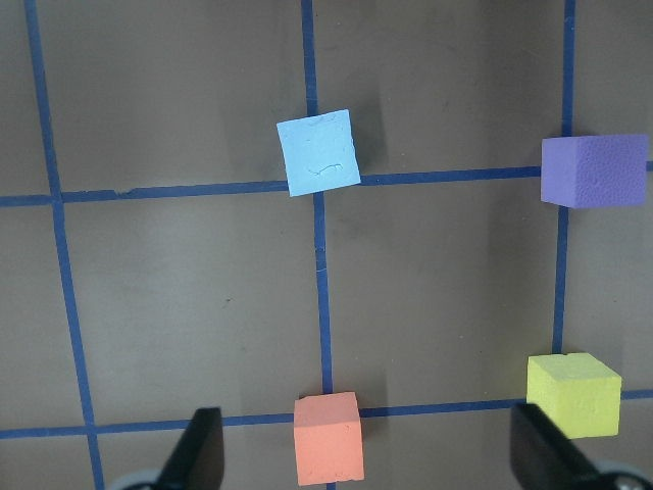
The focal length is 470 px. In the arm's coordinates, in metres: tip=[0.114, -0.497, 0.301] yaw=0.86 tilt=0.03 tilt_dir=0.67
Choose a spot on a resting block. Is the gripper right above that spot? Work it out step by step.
Resting block: pixel (574, 388)
Where the gripper would land: (332, 268)
Error right in the image ~ 0.217 m
Error up in the image ~ -0.108 m
Image right, in the arm's axes = (cos(yaw), sin(yaw)) = (cos(0.86), sin(0.86)) = (0.652, 0.758)
Image up, in the arm's axes = (-sin(yaw), cos(yaw)) = (-0.758, 0.652)
Move = error right * image right + error up * image up = 0.217 * (0.652, 0.758) + (-0.108) * (-0.758, 0.652) = (0.223, 0.094) m
New position = tip + move = (0.114, -0.497) + (0.223, 0.094) = (0.337, -0.403) m
Distance to move = sqrt(0.223**2 + 0.094**2) = 0.242 m
Lined up (within 0.02 m)? 0.242 >= 0.02, so no
